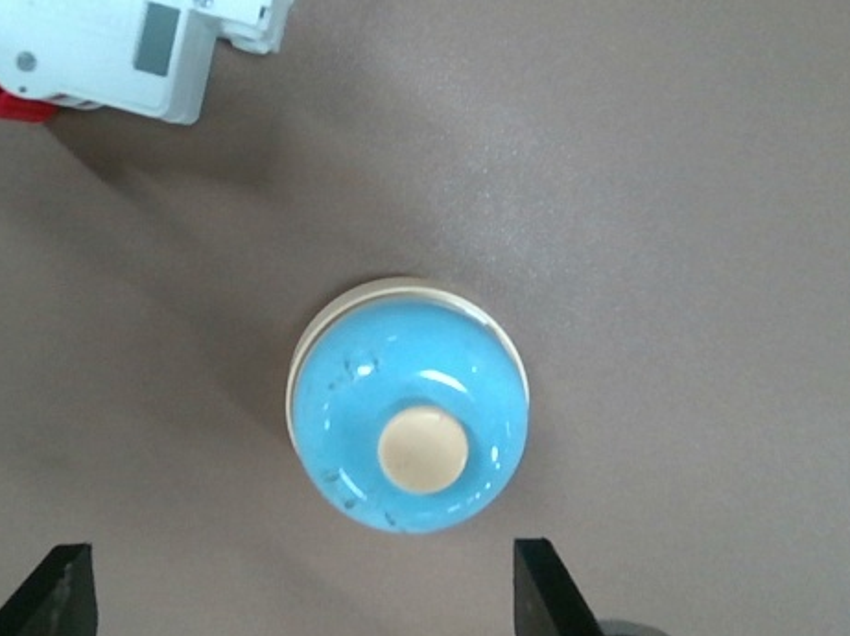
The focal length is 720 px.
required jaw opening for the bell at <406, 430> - 6.0 centimetres
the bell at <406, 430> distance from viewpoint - 16.0 centimetres
